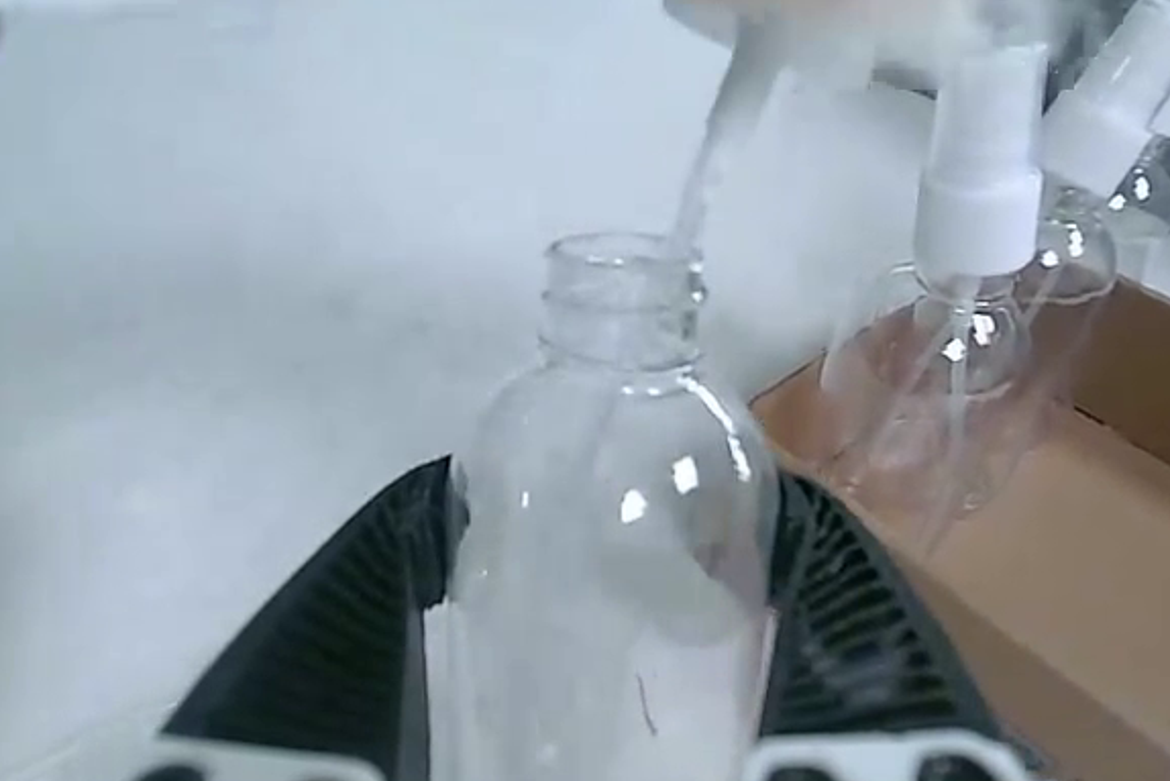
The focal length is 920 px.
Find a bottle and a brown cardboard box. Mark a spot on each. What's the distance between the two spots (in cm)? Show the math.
Bottle: at (639, 606), depth: about 12.4 cm
Brown cardboard box: at (1093, 596), depth: about 24.9 cm
Gap across the image: about 12.9 cm
Depth gap = 24.9 - 12.4 = 12.5 cm
Straight-line distance = sqrt(gap across the image^2 + depth gap^2) = sqrt(12.9^2 + 12.5^2) = 18.0 cm
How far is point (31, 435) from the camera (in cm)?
25.9
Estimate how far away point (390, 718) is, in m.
0.088
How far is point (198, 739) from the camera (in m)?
0.077
